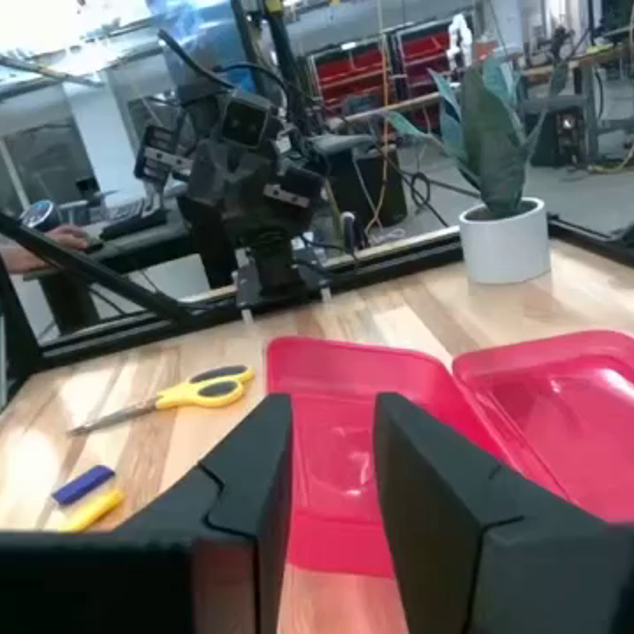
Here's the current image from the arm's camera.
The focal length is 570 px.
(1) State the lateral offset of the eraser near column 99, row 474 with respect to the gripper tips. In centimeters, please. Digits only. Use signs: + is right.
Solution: -15.3
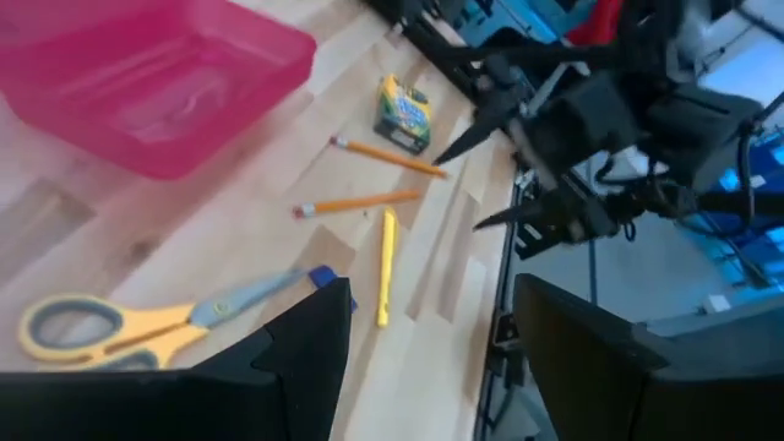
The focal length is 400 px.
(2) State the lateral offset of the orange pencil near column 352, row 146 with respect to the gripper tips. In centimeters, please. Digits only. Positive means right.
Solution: -6.2
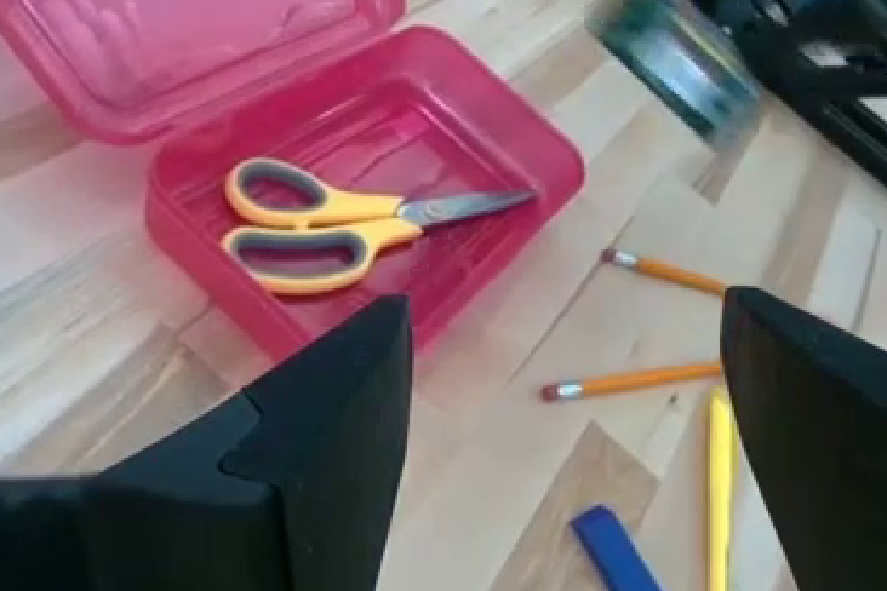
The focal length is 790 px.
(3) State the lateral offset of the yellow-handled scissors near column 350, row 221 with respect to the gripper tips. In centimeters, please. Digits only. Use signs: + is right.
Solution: -8.2
